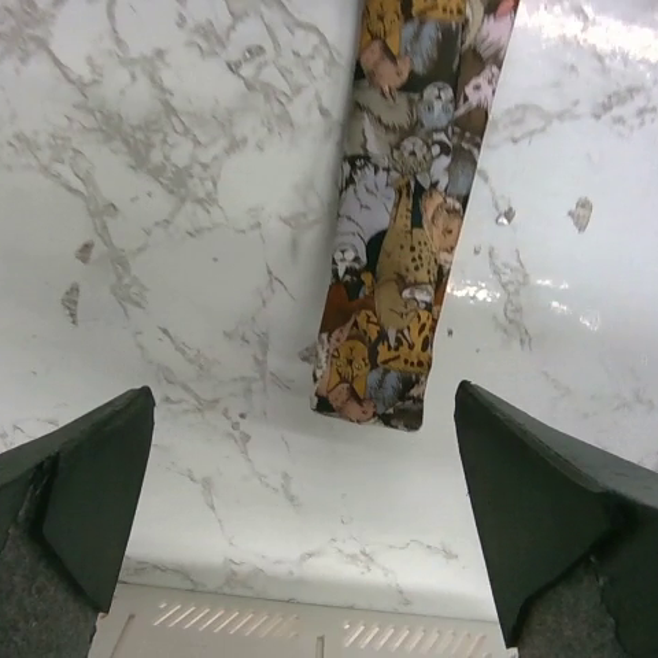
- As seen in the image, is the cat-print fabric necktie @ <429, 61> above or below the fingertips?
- above
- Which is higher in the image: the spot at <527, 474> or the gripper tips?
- the gripper tips
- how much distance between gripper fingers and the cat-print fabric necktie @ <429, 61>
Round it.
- 0.11 m
